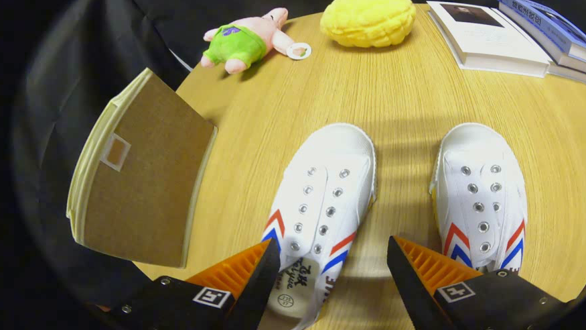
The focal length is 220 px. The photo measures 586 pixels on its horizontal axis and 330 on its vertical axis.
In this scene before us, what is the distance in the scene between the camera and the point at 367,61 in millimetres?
279

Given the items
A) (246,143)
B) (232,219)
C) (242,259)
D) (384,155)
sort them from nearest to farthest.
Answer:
(242,259) < (384,155) < (232,219) < (246,143)

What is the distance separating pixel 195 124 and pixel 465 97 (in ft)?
1.203

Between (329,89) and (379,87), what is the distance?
0.228 feet

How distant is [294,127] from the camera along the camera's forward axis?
10.88 inches

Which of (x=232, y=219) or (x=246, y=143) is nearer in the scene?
(x=232, y=219)

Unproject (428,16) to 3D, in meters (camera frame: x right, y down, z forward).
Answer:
(0.258, -0.346, 0.279)

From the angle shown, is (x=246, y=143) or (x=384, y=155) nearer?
(x=384, y=155)

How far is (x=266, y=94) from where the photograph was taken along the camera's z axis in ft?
1.145

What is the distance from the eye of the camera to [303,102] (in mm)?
293

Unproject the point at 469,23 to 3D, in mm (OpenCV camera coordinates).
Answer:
(277, -268, 194)

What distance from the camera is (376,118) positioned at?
0.744 ft

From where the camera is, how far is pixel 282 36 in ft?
1.251

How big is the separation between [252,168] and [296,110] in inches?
4.16

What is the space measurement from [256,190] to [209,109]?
261 millimetres

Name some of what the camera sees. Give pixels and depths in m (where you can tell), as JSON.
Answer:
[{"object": "yellow bumpy cushion", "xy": [368, 16], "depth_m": 0.218}, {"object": "storage box", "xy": [140, 170]}, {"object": "pink plush toy", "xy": [244, 39], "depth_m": 0.361}, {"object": "wooden table", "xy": [405, 96], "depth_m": 0.222}]

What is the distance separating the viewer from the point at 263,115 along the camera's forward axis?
12.61 inches

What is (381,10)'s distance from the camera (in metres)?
0.209
